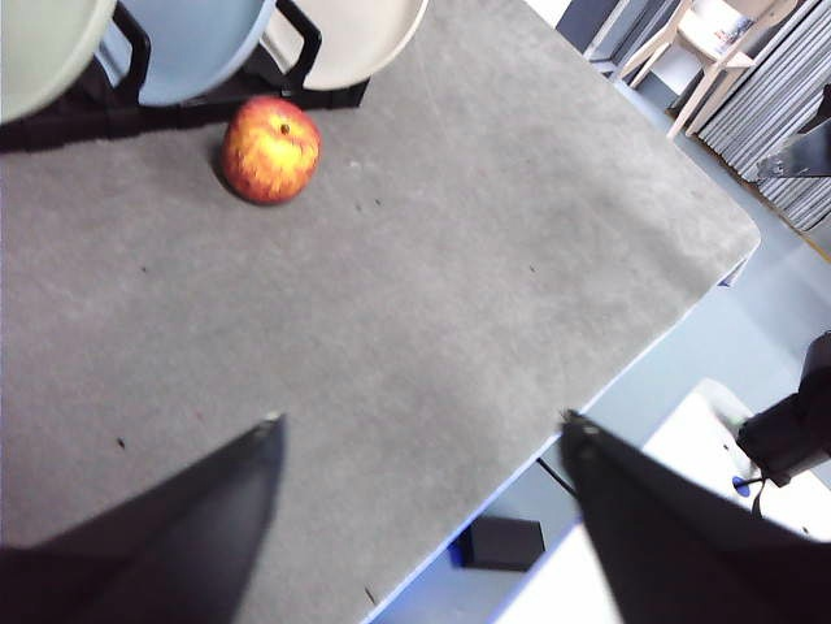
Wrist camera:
<question>If you had to point to where the rack at (96, 109) is, would you point right or left of centre?</question>
<answer>Left.</answer>
<question>Pushing the rack at (96, 109) rightward: does that bring it nearer the image centre?</question>
<answer>Yes.</answer>
